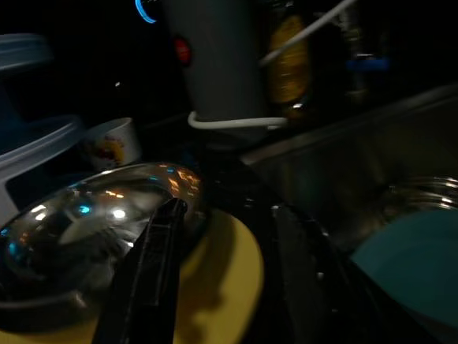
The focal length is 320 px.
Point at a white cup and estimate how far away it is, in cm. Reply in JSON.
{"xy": [112, 146], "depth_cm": 48.4}
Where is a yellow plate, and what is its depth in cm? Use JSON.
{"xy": [222, 275], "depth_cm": 23.2}
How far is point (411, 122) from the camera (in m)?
0.557
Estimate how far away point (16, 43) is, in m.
0.342
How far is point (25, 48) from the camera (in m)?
0.354
